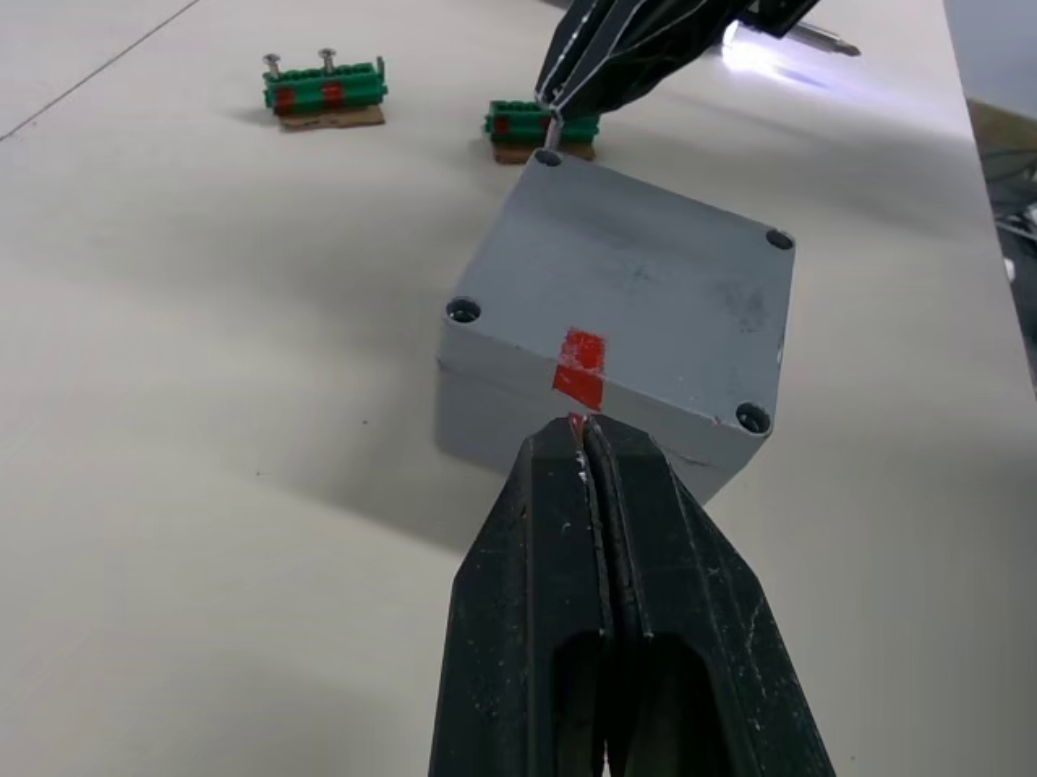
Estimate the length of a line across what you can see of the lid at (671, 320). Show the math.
Physical size ≈ 7.8 cm
Endpoints: (479, 249), (780, 361)
Size in pixels = √((780 − 479)² + (361 − 249)²) = 321 px
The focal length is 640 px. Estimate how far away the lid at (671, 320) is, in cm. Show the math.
Distance from the camera = focal length × physical size ÷ size in pixels = 640 × 7.8 ÷ 321 = 15.6 cm
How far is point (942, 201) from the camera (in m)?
0.32
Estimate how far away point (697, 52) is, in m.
0.17
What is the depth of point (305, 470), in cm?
17.2
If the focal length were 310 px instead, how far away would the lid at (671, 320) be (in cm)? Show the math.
Distance from the camera = focal length × physical size ÷ size in pixels = 310 × 7.8 ÷ 321 = 7.5 cm
